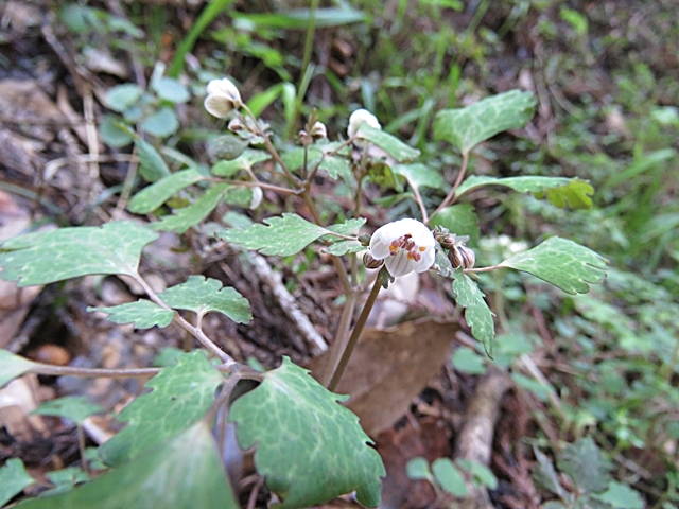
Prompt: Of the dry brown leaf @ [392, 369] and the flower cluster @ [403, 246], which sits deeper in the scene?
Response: dry brown leaf

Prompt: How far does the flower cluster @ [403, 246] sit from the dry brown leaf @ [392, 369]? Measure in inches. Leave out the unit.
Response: 2

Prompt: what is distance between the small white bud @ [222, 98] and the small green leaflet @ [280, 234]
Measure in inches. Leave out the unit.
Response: 1

